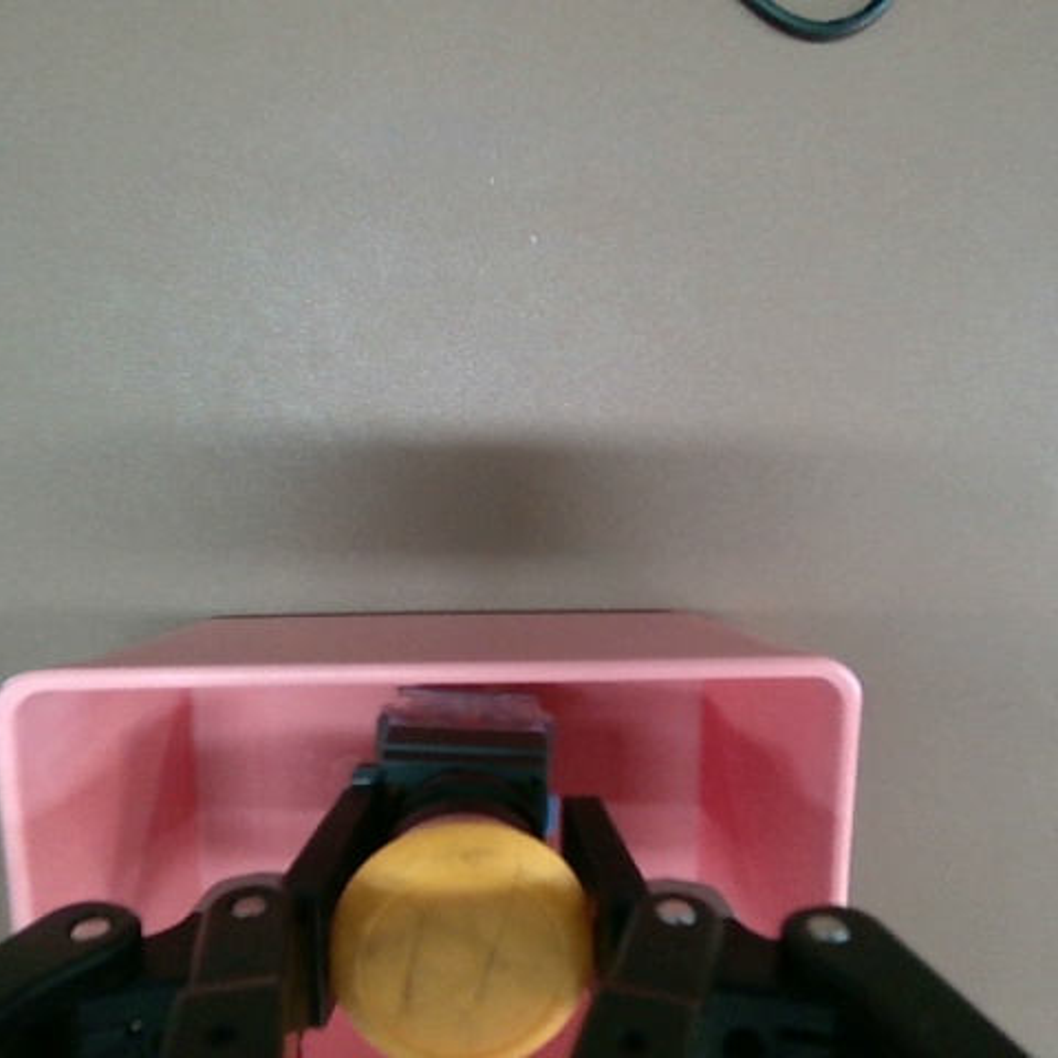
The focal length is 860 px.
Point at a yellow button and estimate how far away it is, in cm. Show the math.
Pixel: (463, 937)
Edges: (333, 938), (589, 938)
Apparent size = 589 - 333 = 256 px
Real size ~ 3.7 cm
Depth = focal length * real size / apparent size = 860 * 3.7 / 256 = 12.4 cm
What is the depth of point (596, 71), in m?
0.202
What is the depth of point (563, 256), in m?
0.206
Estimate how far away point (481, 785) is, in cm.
15.1
